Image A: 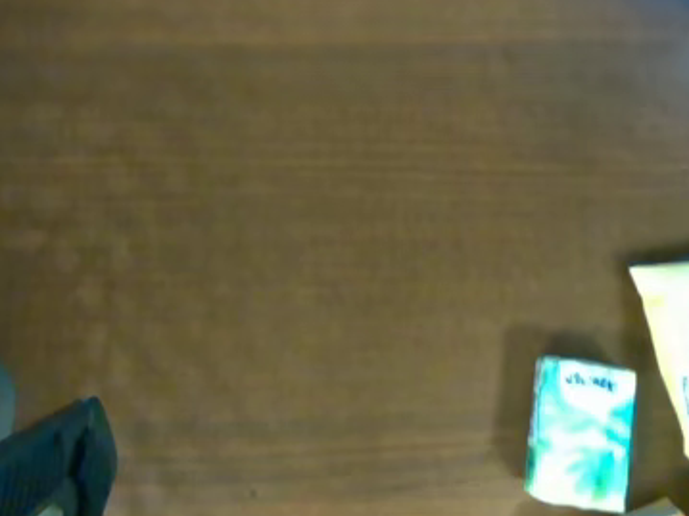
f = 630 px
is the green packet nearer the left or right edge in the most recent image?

right

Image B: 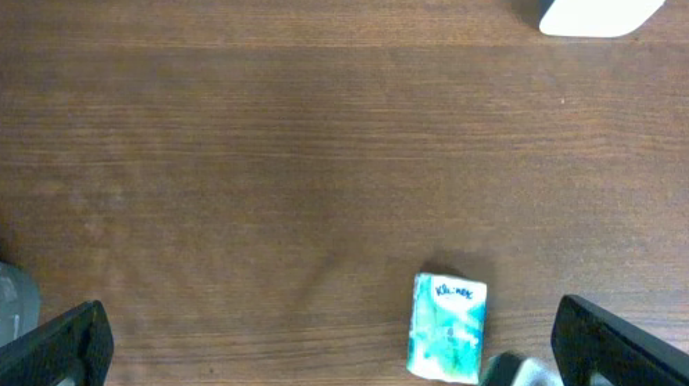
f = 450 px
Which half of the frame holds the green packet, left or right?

right

